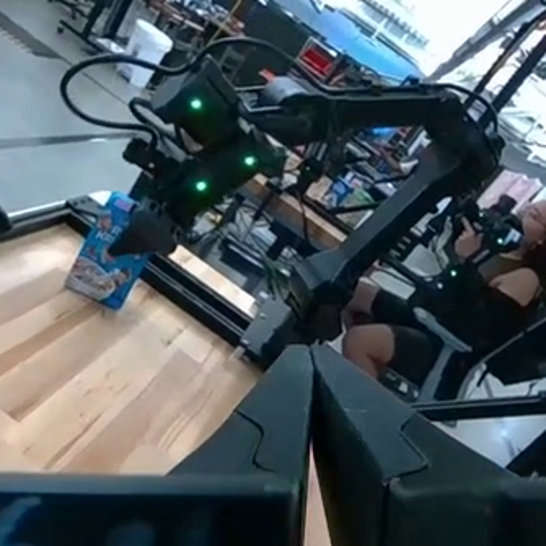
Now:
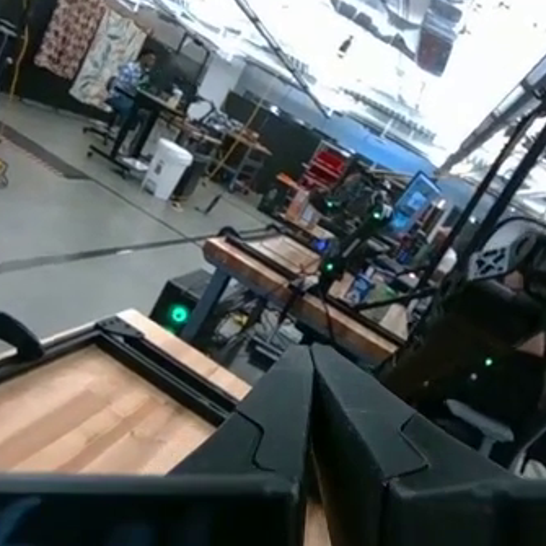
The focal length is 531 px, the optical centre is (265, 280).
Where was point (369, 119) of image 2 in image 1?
[361, 17]
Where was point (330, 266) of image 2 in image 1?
[308, 168]
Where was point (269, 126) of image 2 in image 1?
[255, 16]
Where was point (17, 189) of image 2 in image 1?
out of view
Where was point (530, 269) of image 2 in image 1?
moved
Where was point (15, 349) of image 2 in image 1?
out of view
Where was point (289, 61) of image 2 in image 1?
out of view
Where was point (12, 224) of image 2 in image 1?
out of view
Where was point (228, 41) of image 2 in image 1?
out of view
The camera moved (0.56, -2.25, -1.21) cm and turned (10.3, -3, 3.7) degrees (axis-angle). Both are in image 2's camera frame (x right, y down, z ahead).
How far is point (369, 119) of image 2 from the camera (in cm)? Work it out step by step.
Match in image 1: (361, 17)
Lens distortion: small
With the camera's turn undone = (361, 17) rotated by (-10.3, 3, -3.7) degrees = (369, 119)
Shift in x = 369 − 369 = 0 px, too small to triangulate
Estimated depth ≈ 524.5 cm
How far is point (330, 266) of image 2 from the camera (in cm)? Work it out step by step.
Match in image 1: (308, 168)
Lens distortion: small
With the camera's turn undone = (308, 168) rotated by (-10.3, 3, -3.7) degrees = (331, 261)
Shift in y = 261 − 266 = -5 px, too small to triangulate
Estimated depth ≈ 191.4 cm
